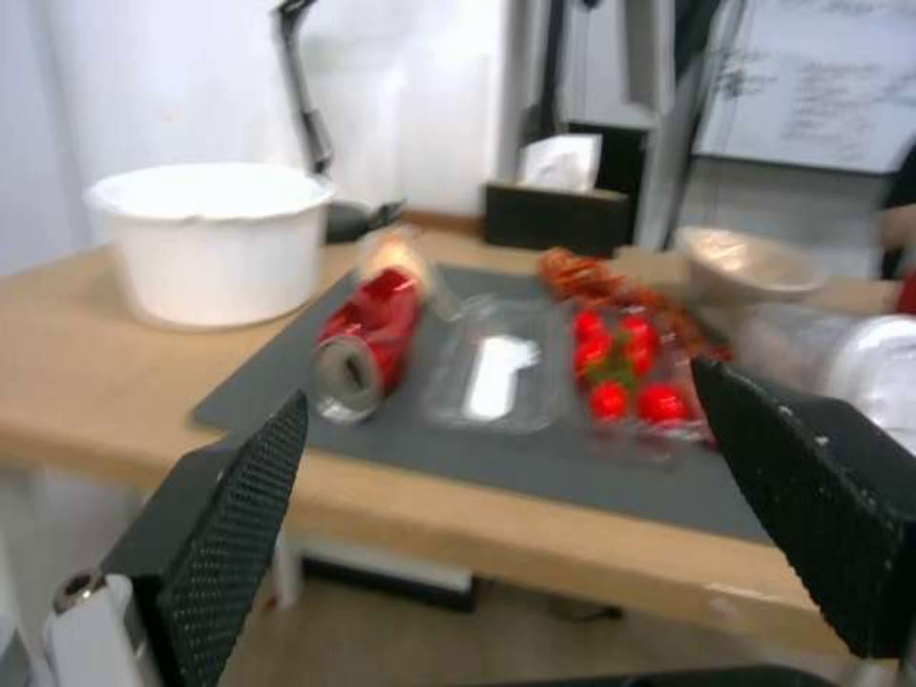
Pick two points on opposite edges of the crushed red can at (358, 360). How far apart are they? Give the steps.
Real span ≈ 12.7 cm
Endpoints: (340, 422), (386, 268)
Span in the image = sqrt((386 - 340)^2 + (422 - 268)^2) = 161 px
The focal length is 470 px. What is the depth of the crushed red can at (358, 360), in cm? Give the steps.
Distance = focal length * real span / span in the image = 470 * 12.7 / 161 = 37.1 cm
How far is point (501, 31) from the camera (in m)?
0.817
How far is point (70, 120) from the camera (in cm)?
101.7
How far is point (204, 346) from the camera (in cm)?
44.3
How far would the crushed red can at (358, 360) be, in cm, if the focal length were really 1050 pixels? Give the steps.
Distance = focal length * real span / span in the image = 1050 * 12.7 / 161 = 82.8 cm
